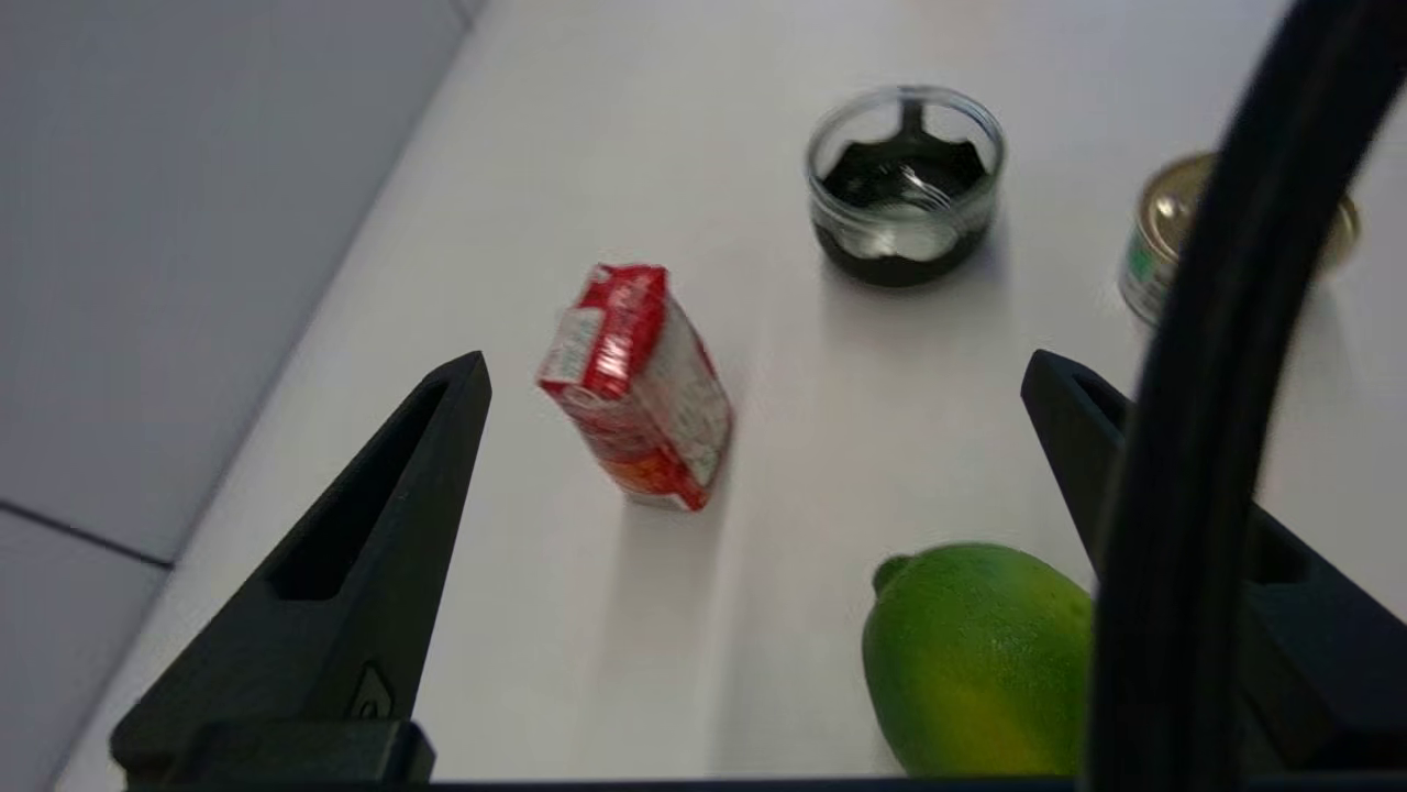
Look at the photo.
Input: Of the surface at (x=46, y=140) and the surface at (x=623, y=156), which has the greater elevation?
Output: surface at (x=46, y=140)
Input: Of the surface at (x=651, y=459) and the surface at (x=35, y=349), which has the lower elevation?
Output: surface at (x=651, y=459)
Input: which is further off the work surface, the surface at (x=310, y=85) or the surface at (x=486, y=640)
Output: surface at (x=310, y=85)
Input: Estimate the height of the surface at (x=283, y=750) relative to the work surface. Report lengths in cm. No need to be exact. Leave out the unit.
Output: 19
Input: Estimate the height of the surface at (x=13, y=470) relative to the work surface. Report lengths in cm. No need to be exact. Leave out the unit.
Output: 8
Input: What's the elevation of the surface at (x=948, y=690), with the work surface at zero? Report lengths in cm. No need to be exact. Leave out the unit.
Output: 6
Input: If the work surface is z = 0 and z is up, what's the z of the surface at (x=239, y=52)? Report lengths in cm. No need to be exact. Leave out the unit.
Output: 11
